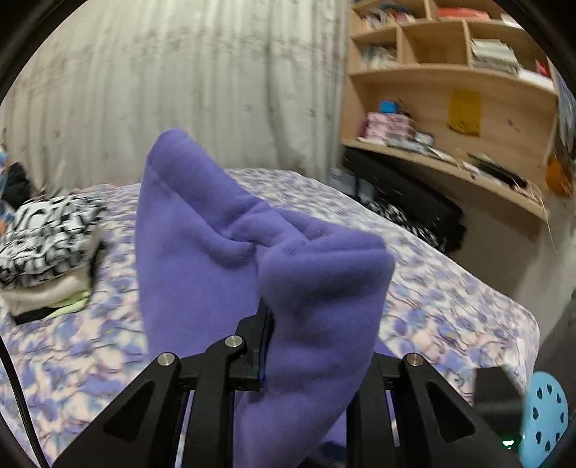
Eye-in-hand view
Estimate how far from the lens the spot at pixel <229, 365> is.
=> 6.7 cm
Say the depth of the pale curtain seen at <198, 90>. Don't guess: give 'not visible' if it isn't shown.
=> 96.3 cm
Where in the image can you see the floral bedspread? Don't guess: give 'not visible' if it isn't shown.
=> <450, 288>
